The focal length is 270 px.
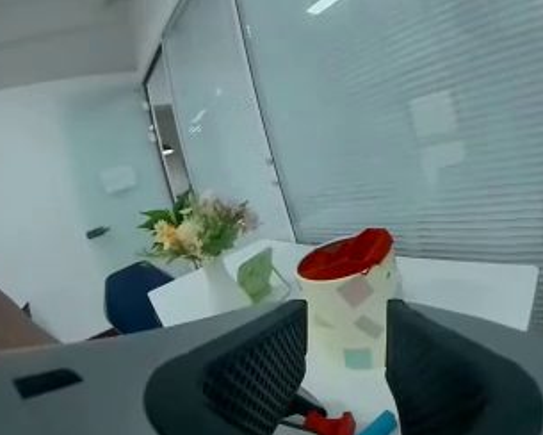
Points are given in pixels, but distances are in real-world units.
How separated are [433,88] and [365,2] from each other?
32.9cm

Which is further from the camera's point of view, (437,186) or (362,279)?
(437,186)

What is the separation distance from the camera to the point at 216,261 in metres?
0.654

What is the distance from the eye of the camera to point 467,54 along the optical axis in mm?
428

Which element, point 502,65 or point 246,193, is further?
point 246,193

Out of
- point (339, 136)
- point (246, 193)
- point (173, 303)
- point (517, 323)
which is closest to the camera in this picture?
point (517, 323)

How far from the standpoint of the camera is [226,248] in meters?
0.642

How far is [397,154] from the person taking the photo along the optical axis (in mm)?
682

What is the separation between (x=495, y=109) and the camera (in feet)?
1.400

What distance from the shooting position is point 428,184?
63.7 centimetres

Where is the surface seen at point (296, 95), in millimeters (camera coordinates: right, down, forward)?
(77, -443, 922)

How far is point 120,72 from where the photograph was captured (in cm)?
244.2

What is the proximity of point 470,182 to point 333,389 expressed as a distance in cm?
55.1

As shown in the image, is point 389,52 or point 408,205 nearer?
point 389,52

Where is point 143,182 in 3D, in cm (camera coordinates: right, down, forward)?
(-126.1, -30.5, 264.4)

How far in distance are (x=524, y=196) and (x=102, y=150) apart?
9.925 feet

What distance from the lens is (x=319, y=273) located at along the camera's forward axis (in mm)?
406

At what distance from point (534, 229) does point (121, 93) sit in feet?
10.493

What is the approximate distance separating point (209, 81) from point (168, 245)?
1.151m

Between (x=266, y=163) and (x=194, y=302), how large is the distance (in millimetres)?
627

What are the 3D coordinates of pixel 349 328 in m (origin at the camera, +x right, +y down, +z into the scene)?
(0.115, 0.179, 0.408)

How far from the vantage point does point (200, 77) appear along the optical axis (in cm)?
150.3

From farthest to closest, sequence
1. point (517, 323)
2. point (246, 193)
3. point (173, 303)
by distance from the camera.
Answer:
point (246, 193) → point (173, 303) → point (517, 323)
